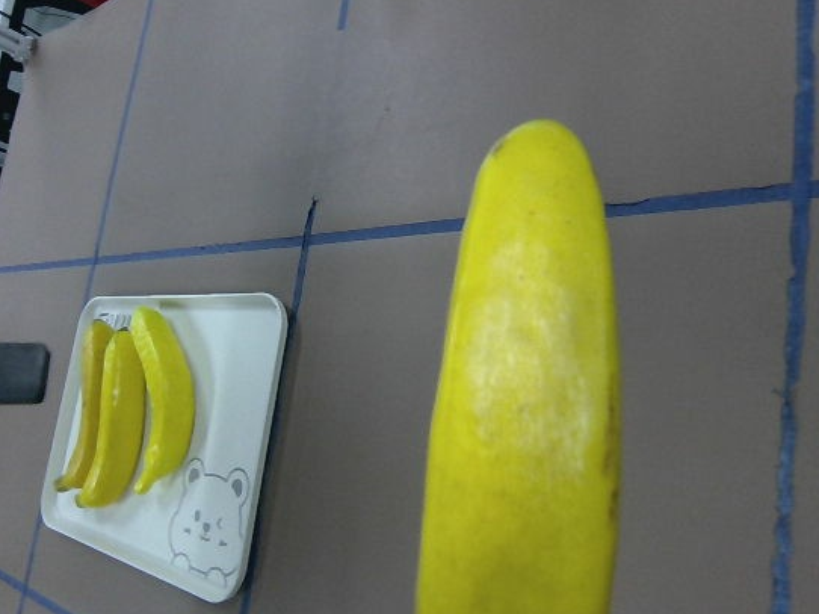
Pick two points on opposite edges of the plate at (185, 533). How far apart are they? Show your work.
Actual size ~ 27.0 cm
Edge pixels: (137, 567), (184, 296)
Size in pixels = sqrt((184 - 137)**2 + (567 - 296)**2) = 275 px
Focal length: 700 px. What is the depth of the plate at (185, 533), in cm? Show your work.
Distance = focal length * actual size / size in pixels = 700 * 27.0 / 275 = 68.7 cm
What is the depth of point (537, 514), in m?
0.120
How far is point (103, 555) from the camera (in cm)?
72.5
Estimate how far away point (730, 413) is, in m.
0.372
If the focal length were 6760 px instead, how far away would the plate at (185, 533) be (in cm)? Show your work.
Distance = focal length * actual size / size in pixels = 6760 * 27.0 / 275 = 663.7 cm
